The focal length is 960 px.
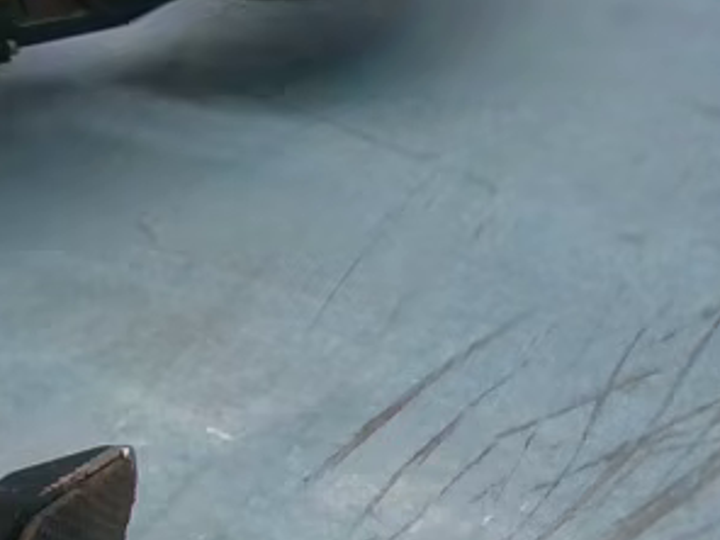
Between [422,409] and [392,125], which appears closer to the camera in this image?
[422,409]

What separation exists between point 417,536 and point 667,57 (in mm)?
169

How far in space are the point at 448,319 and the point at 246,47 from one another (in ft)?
0.44

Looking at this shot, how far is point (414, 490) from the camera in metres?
0.16

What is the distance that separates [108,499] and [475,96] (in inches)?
7.55

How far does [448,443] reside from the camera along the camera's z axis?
17.2 centimetres

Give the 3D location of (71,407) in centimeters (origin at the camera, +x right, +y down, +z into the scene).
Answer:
(-5.8, 2.8, 19.0)

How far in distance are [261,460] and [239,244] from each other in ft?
0.22

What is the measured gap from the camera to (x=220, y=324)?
0.20 m

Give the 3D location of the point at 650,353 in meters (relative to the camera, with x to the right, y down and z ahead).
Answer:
(0.054, 0.016, 0.181)

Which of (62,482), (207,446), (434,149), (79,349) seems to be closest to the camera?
(62,482)

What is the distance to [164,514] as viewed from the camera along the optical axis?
0.542ft

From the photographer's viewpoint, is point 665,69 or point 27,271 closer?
point 27,271

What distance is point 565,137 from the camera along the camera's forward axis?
9.62 inches

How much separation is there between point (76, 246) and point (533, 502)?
129mm

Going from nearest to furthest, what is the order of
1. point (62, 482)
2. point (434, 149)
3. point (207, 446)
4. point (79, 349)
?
point (62, 482) < point (207, 446) < point (79, 349) < point (434, 149)

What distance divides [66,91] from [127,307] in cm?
10.1

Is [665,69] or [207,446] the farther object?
[665,69]

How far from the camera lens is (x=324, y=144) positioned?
9.99 inches

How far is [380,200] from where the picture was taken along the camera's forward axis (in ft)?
0.76

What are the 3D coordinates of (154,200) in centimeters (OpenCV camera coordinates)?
(-5.1, -1.7, 24.2)

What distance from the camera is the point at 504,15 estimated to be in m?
0.30

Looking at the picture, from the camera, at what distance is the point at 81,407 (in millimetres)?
189
